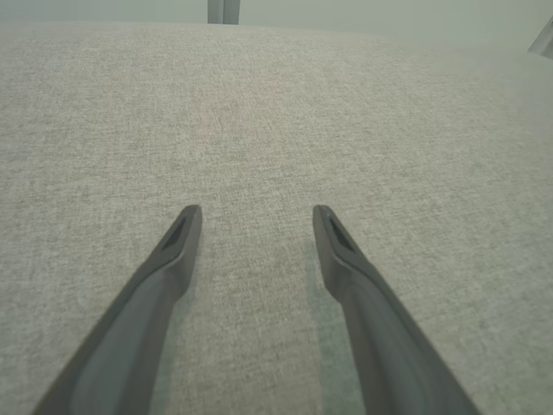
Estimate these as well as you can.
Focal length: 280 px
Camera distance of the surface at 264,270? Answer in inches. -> 4 in
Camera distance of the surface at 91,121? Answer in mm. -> 135 mm
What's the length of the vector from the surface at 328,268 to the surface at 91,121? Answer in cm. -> 14 cm
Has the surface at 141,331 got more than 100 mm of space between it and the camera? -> no
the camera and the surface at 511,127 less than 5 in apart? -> no
